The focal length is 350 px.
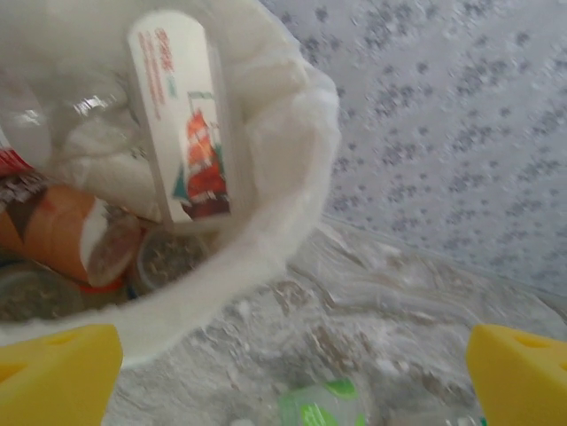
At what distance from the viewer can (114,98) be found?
11.23 inches

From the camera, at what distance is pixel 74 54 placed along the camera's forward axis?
0.888 feet

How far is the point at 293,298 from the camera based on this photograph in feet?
1.560

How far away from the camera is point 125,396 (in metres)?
0.347

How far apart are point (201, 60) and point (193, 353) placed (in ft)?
1.040

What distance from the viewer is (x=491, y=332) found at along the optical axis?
0.084m

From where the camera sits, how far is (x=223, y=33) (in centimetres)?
23.7

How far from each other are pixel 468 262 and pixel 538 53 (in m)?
0.427

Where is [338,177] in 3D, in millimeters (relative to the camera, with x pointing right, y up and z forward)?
(74, 53, 505)

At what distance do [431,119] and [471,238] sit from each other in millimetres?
292

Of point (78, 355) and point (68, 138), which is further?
point (68, 138)

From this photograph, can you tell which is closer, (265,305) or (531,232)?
(265,305)

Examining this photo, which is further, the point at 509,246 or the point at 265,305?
the point at 509,246

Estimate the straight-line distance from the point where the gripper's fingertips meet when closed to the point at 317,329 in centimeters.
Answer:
39.6

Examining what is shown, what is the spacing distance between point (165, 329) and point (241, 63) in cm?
18.2

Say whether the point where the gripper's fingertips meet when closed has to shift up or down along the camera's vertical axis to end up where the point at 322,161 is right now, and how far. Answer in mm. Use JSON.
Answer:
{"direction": "up", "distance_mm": 62}

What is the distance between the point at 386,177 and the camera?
0.493 metres

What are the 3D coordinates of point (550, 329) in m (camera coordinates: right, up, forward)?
(0.508, -0.224, 0.665)

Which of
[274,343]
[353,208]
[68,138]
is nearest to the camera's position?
[68,138]

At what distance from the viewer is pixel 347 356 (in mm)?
467

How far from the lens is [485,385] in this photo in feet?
0.281

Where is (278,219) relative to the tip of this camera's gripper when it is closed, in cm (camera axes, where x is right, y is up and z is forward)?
(-0.5, 3.2, 6.1)

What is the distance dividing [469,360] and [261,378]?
0.360m

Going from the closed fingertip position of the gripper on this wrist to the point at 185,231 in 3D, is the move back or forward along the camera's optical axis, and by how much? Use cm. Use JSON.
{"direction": "forward", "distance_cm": 12.9}

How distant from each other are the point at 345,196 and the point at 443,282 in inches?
9.68

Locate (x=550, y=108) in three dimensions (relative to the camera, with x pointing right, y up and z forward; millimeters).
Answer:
(287, 114, 375)

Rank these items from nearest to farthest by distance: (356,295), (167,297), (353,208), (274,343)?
1. (167,297)
2. (274,343)
3. (356,295)
4. (353,208)
